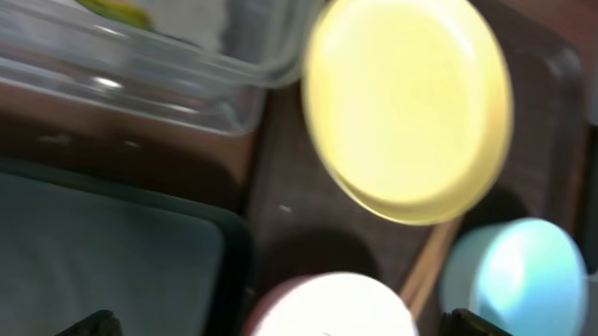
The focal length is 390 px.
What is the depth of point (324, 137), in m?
0.270
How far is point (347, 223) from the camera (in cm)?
28.5
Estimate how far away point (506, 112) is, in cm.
31.0
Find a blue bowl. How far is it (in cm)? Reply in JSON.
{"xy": [515, 274], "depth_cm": 33.9}
